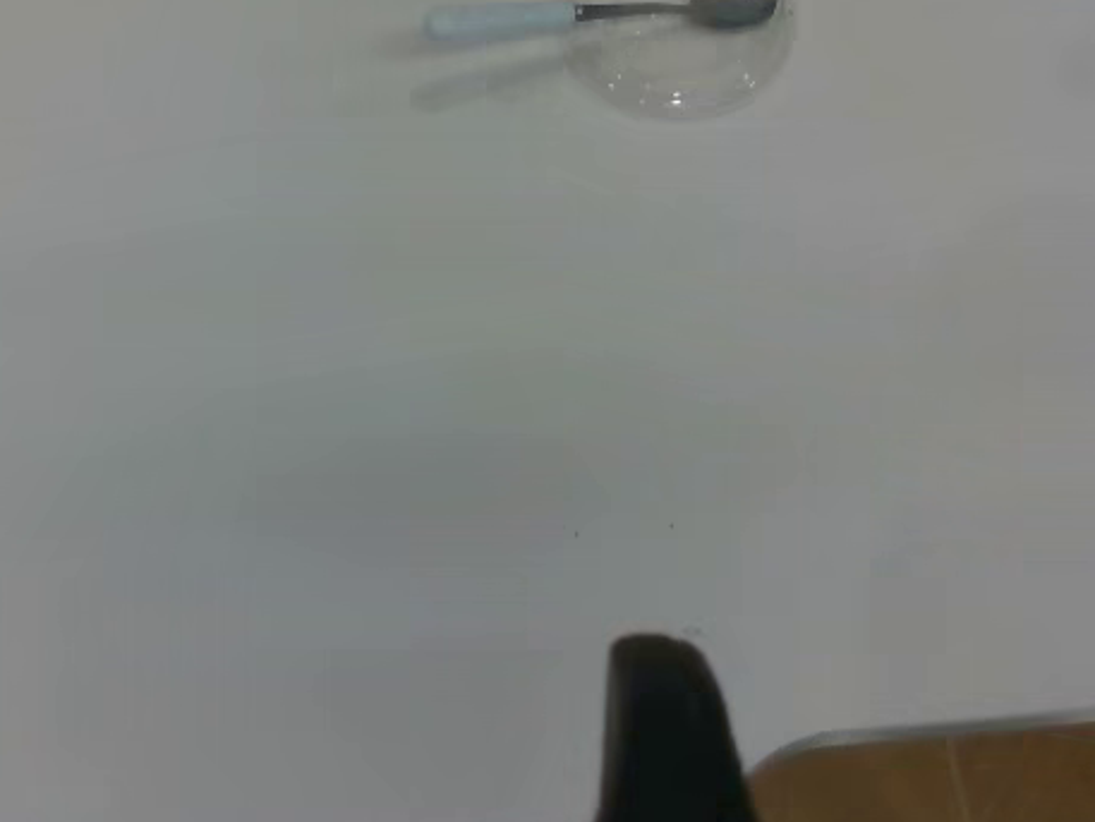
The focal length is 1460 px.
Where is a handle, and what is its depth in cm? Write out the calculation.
Pixel: (501, 20)
Edge pixels: (425, 25), (573, 20)
Span in the image = sqrt((573 - 425)**2 + (25 - 20)**2) = 148 px
Actual span ~ 5.8 cm
Distance = focal length * actual span / span in the image = 1460 * 5.8 / 148 = 57.2 cm
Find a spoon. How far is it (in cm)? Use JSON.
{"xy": [736, 1], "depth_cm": 57.5}
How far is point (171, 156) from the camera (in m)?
0.559
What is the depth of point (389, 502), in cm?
49.8
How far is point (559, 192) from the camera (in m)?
0.548
